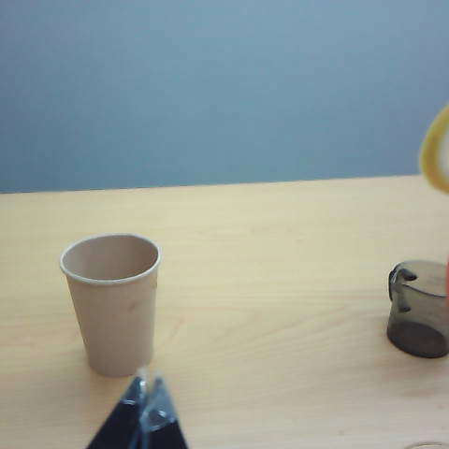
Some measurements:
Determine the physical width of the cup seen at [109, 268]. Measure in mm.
Width-wise, the cup seen at [109, 268] comes in at 58 mm.
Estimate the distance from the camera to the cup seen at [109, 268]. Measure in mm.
The distance between the lens and the cup seen at [109, 268] is 351 mm.
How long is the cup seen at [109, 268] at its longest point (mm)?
Lengthwise, the cup seen at [109, 268] comes in at around 109 mm.
